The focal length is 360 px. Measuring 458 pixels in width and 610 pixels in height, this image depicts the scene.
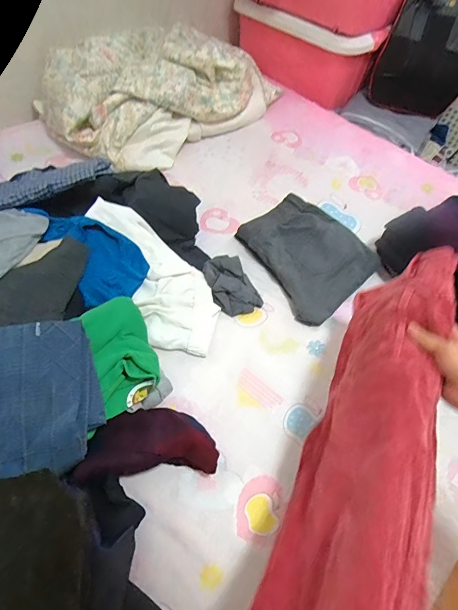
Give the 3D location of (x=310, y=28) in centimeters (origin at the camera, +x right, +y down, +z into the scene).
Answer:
(28.6, -97.1, 125.2)

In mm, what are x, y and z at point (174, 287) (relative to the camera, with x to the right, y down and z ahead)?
(-114, -36, 742)

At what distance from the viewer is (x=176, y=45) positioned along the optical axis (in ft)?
3.474

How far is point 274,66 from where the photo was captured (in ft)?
4.826

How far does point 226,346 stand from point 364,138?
950mm

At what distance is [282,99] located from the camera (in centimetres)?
131.0

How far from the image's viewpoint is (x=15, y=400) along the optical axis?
1.671 feet

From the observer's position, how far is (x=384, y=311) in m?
0.535

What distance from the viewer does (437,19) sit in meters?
1.247

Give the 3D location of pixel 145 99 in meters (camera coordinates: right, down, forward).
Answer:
(-0.237, -0.582, 1.010)

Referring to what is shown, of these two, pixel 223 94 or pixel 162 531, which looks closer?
pixel 162 531

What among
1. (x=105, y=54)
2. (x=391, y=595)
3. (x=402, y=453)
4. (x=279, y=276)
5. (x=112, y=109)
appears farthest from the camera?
(x=105, y=54)

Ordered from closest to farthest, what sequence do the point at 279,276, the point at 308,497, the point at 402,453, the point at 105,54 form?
1. the point at 402,453
2. the point at 308,497
3. the point at 279,276
4. the point at 105,54

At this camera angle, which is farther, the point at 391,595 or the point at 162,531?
the point at 162,531

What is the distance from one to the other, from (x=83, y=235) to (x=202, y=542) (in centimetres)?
58.4

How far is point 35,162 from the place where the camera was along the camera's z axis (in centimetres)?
107.6

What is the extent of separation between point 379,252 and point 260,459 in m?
0.554

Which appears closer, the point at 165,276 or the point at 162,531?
the point at 162,531

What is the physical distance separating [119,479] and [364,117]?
1.420m

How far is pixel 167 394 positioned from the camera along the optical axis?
65.1 cm

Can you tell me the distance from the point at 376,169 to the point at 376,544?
3.534ft

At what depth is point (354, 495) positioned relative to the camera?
0.385 meters

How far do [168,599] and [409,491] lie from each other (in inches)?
14.81
